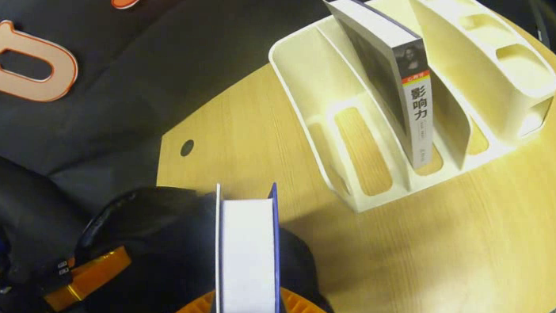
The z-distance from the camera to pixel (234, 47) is 0.555 m.
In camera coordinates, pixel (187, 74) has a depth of 0.597 m.
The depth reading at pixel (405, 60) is 0.169 m.
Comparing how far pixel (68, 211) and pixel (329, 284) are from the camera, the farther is pixel (68, 211).
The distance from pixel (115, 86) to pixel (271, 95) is 0.403 m.
